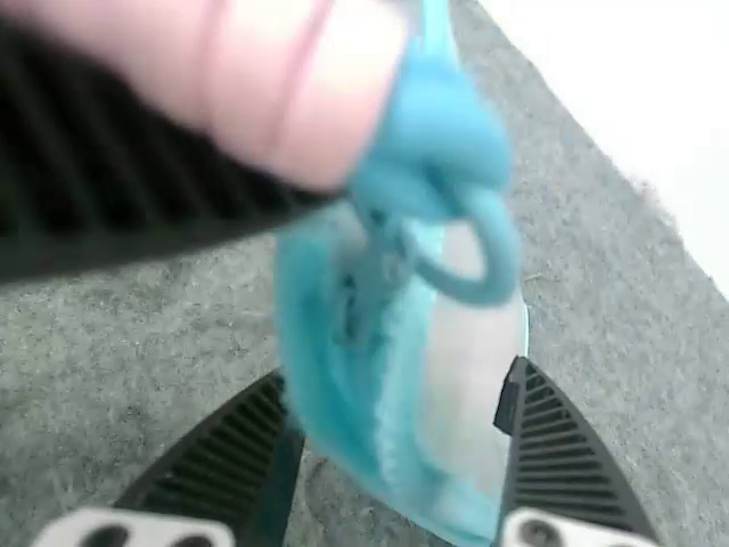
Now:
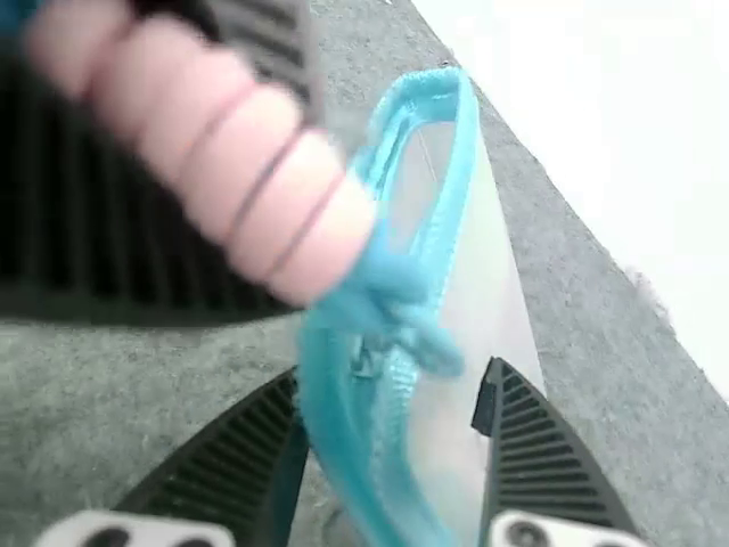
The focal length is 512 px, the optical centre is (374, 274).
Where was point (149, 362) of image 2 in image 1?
[110, 332]
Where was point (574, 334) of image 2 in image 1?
[572, 254]
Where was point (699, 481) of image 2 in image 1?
[705, 395]
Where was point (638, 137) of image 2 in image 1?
[641, 26]
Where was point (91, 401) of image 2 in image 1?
[50, 379]
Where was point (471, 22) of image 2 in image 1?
out of view
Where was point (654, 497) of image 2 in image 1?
[655, 416]
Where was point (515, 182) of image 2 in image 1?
[506, 91]
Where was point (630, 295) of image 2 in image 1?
[634, 206]
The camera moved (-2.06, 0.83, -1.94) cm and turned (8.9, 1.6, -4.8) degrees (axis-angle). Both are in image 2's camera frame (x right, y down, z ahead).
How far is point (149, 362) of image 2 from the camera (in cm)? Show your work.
In image 1: (110, 332)
Lens distortion: small
With the camera's turn undone = (110, 332) rotated by (-8.9, -1.6, 4.8) degrees = (77, 392)
Disparity in x = 77 - 149 = -72 px
Pixels from centre = 77 - 374 = -297 px
Depth = (focal length * move right - pixels from centre * move ahead) / disparity = (512 * (-2.06) - (-297) * (-1.94)) / (-72) = (-1054.72 - 576.18) / (-72) = -1630.9 / (-72) = 22.7 cm
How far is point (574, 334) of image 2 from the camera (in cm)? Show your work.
In image 1: (572, 254)
Lens distortion: small
With the camera's turn undone = (572, 254) rotated by (-8.9, -1.6, 4.8) degrees = (555, 350)
Disparity in x = 555 - 574 = -19 px
Pixels from centre = 555 - 374 = 181 px
Depth = (focal length * move right - pixels from centre * move ahead) / disparity = (512 * (-2.06) - 181 * (-1.94)) / (-19) = (-1054.72 - (-351.14)) / (-19) = -703.58 / (-19) = 37.0 cm
